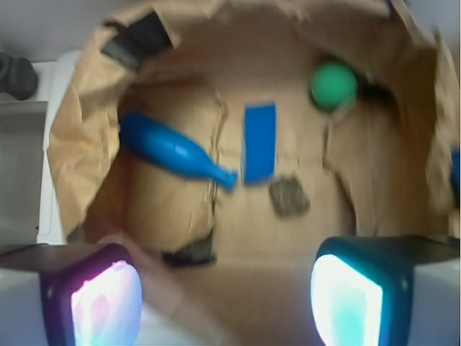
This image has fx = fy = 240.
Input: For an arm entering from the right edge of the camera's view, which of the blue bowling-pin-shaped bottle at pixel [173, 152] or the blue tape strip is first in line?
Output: The blue tape strip
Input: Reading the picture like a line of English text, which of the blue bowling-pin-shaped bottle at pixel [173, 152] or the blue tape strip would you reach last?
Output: The blue tape strip
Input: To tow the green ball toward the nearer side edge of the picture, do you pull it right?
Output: Yes
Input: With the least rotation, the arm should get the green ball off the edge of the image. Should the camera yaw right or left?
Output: Left
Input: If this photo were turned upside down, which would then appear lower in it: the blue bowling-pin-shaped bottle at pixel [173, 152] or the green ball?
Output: The green ball
